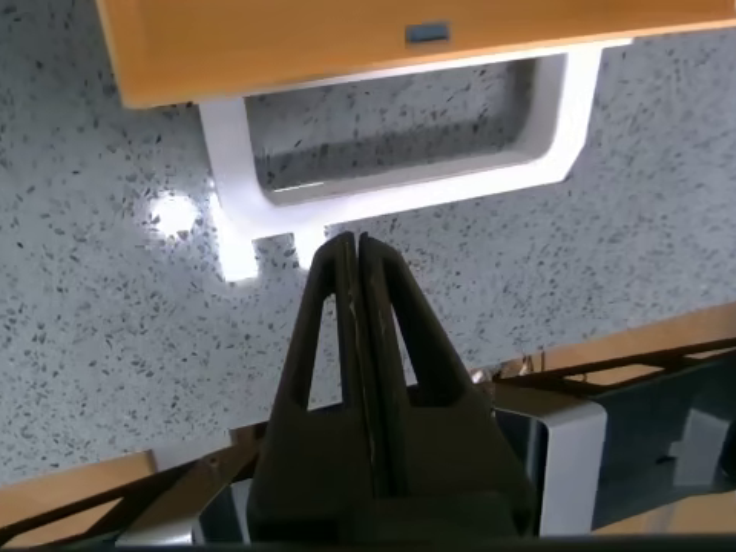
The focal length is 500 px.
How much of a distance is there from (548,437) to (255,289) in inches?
10.67

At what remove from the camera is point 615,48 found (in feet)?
0.764

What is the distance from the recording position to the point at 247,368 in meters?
0.239

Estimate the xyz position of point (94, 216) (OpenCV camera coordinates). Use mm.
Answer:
(-107, -23, 183)

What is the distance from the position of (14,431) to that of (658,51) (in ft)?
1.128

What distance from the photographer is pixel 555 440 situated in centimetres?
38.7

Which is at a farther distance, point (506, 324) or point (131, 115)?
point (506, 324)

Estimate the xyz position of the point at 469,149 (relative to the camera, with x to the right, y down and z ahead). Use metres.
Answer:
(0.045, -0.057, 0.229)

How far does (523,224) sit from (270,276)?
13.0cm

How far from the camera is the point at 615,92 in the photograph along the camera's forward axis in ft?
0.797

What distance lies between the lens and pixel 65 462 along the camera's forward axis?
22.6 cm

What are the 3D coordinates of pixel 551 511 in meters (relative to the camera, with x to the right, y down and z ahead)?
(0.147, 0.190, 0.417)

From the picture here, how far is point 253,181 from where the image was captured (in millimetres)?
167

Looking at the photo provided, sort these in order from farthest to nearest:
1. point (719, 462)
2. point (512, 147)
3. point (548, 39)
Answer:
1. point (719, 462)
2. point (512, 147)
3. point (548, 39)

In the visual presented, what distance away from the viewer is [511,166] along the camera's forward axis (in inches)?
7.91

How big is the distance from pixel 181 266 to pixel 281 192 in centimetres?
5.7

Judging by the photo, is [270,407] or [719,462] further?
[719,462]

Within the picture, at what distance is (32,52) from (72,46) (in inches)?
0.51

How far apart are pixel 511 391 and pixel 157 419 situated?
0.279 metres

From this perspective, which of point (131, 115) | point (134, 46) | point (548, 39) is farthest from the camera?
point (131, 115)

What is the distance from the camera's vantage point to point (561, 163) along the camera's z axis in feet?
0.683

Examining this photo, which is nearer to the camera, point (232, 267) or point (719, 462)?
point (232, 267)

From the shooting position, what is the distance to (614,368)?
430 millimetres
